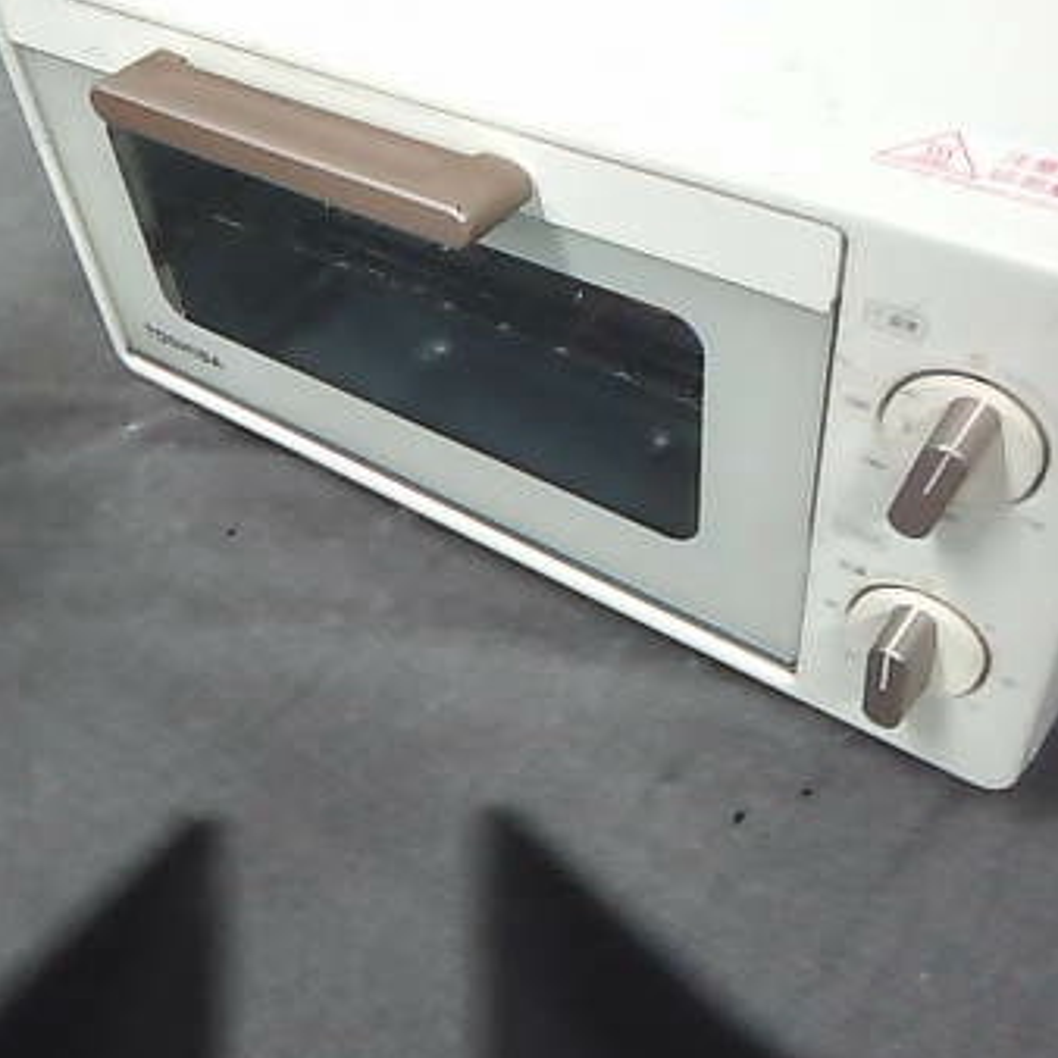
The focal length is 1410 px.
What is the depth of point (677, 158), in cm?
31.8
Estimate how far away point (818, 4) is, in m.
0.35
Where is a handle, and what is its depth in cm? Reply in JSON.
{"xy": [449, 195], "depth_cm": 34.3}
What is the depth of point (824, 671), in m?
0.40
